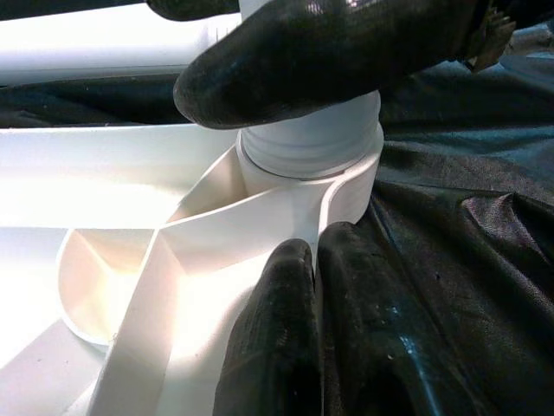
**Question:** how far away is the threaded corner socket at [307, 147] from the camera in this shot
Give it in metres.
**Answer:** 0.118 metres

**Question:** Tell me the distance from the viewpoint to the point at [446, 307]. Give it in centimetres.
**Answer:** 11.6 centimetres

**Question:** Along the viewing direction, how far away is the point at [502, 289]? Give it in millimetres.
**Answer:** 113 millimetres

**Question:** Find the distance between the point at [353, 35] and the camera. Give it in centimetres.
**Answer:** 6.3 centimetres

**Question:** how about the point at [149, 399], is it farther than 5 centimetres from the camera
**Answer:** yep

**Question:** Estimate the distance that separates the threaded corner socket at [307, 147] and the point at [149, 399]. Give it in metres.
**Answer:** 0.096 metres

